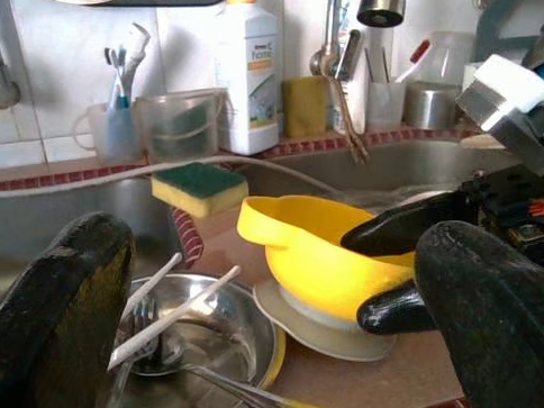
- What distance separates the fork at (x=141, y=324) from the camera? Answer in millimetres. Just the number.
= 276
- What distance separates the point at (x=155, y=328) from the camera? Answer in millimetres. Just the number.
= 255
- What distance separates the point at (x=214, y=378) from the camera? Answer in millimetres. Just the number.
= 234
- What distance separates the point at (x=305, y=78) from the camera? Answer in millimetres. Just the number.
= 698
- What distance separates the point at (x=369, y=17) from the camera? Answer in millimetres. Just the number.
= 499
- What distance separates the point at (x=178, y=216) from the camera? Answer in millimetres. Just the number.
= 480
